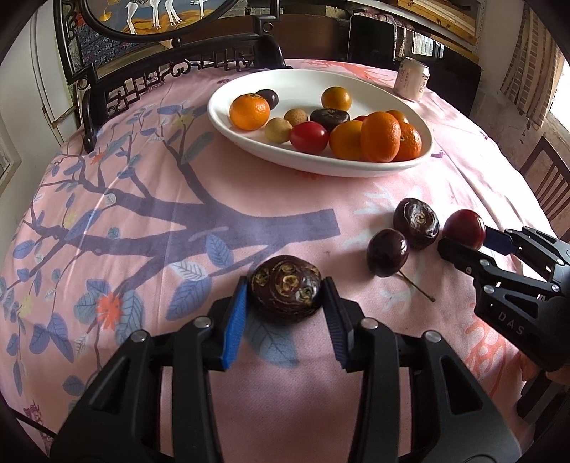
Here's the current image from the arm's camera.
Estimate the distance from the camera to the dark chestnut at (284,293). Give it in cm. Return JSON.
Answer: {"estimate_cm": 10.5}
Let me know the depth of the point at (363,83). Give it in cm. Return JSON.
Answer: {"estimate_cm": 27.1}
From where the camera sits, does the point at (463,226) lie nearer than the point at (453,171)? Return JSON.
Answer: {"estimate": true}
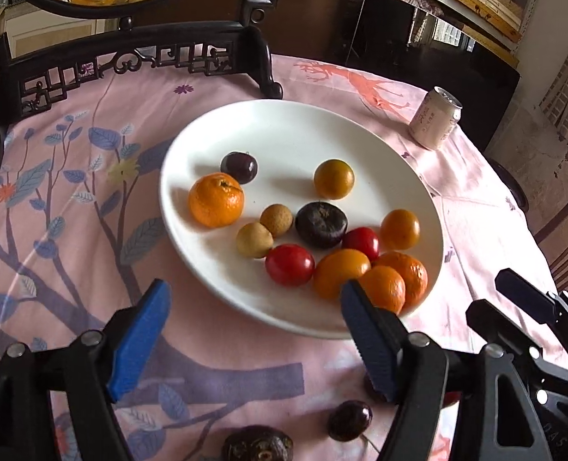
Estimate the distance from the camera to the red fruit at (290,265). Give it in cm. Return JSON.
Answer: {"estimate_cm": 18.2}
Let me know the depth of the point at (80,170). Give it in cm. Return JSON.
Answer: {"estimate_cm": 21.2}
From where the camera sits, does the point at (359,191) lie nearer than the point at (272,440)? Return JSON.
Answer: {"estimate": false}
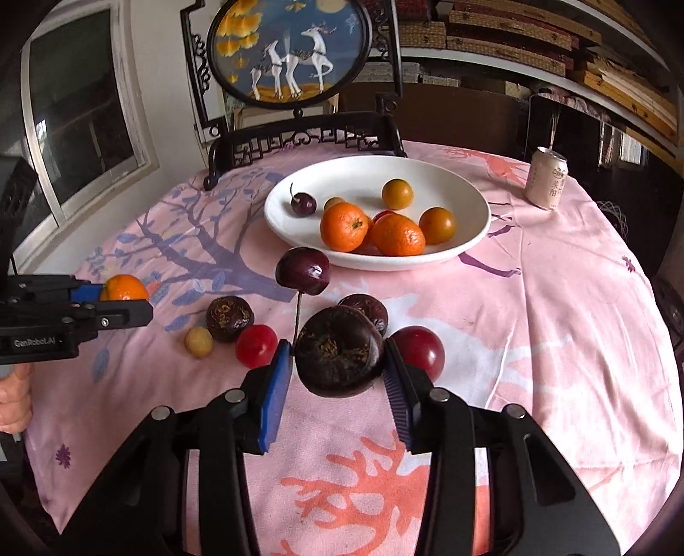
Estimate the distance from the camera to the dark wrinkled fruit at (340,352). Give it in cm. Return JSON.
Answer: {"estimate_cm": 10.8}
Let me know the depth of the red plum at (421,350). Give it in cm. Return JSON.
Answer: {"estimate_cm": 14.0}
From where the camera sits, does the carved chair at (299,137) lie nearer than the drink can at (547,178)? Return JSON.
Answer: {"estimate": false}
